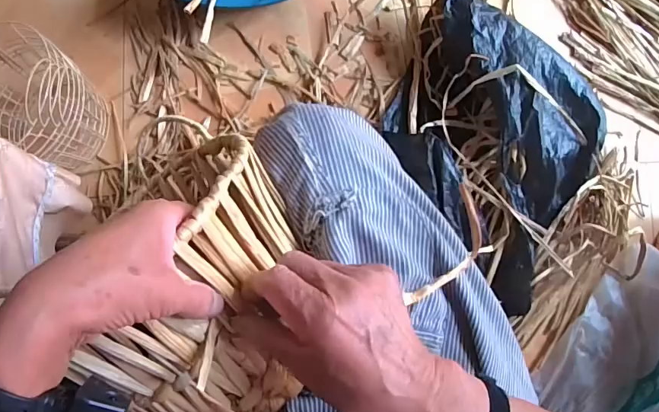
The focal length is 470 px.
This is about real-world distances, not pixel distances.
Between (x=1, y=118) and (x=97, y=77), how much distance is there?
0.230 meters

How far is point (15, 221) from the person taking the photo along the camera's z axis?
478 mm

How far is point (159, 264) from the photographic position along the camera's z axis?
0.246m

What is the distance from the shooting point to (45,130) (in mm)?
633

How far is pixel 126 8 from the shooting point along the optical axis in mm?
910

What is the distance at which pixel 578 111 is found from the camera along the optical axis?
2.664 feet

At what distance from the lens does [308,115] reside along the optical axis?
438 mm

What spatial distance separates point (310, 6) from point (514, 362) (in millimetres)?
780

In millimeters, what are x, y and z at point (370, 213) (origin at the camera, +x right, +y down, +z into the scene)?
(36, 6, 404)

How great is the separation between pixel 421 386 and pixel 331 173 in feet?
0.653

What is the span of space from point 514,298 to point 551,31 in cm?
61.1

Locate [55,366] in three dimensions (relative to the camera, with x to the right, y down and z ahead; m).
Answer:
(-0.139, 0.086, 0.204)

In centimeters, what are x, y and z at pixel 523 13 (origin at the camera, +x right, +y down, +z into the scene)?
(46.9, -42.7, 94.2)

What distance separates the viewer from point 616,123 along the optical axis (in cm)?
91.8

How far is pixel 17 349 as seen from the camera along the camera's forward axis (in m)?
0.179

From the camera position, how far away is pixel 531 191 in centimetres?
82.4
